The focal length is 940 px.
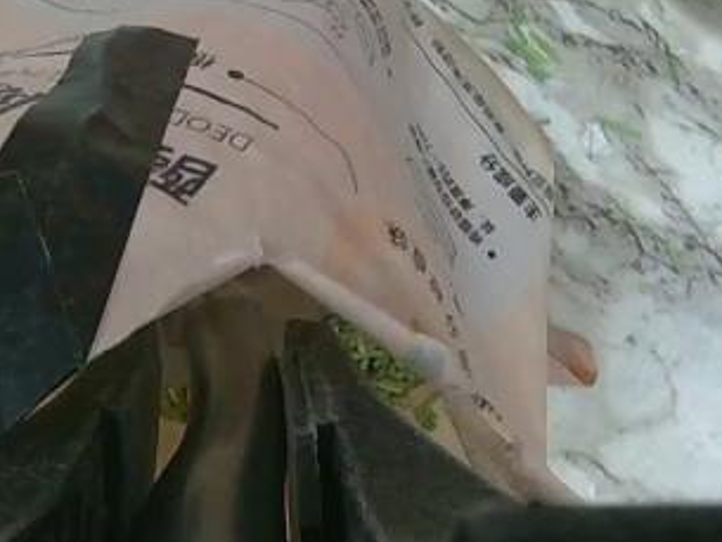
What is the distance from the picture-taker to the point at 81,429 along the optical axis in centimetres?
9.6

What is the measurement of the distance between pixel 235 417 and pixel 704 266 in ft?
0.699

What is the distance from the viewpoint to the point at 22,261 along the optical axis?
0.123 metres

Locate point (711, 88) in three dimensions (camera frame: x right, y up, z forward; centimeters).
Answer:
(10.4, 5.5, 28.6)

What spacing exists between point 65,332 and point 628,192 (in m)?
0.216

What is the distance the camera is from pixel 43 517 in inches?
2.86

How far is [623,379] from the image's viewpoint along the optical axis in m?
0.307

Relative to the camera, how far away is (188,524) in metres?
0.103

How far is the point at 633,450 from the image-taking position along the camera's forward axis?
31.1cm

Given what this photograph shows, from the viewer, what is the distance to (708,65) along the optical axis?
11.23 inches

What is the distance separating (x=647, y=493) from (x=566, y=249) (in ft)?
0.273

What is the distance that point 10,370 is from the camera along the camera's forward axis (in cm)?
11.7

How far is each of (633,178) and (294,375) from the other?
19.9 centimetres

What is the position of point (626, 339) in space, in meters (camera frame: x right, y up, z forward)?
(0.083, -0.021, 0.305)

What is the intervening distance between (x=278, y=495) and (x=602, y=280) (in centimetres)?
21.1

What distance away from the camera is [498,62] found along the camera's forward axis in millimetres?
295

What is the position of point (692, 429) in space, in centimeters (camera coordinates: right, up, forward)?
(10.3, -4.9, 30.6)
